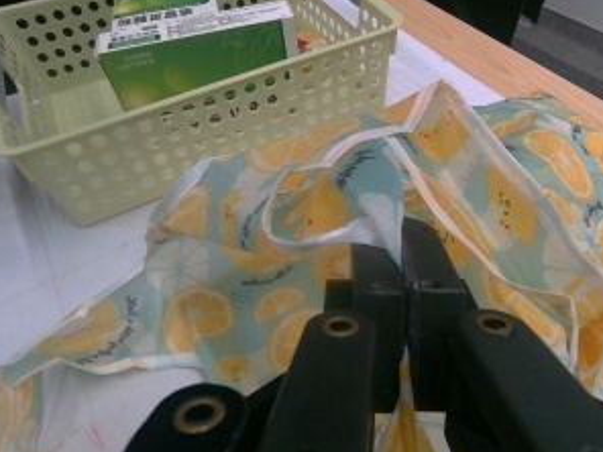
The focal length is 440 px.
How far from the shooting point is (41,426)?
256 millimetres

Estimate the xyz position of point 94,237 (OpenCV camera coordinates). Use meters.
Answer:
(-0.149, 0.008, 0.340)

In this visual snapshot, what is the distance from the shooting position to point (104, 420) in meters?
0.254

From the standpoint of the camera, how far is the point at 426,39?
1.629 ft

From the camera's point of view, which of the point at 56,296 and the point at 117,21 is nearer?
the point at 56,296

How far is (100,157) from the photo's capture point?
0.307m

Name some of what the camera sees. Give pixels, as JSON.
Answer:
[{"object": "bag", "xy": [530, 200]}]

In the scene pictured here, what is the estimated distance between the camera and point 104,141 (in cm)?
30.0

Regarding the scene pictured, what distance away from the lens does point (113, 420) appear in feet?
0.831

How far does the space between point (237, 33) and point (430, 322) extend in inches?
11.95

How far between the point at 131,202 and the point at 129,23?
14.3 centimetres

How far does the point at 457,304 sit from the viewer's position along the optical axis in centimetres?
7.5

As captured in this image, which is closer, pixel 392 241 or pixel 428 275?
pixel 428 275

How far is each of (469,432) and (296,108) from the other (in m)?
0.313

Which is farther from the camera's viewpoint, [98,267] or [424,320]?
[98,267]

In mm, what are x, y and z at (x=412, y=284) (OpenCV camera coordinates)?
(20, 11, 80)

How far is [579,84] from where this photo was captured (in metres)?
1.372

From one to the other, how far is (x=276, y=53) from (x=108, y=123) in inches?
5.23
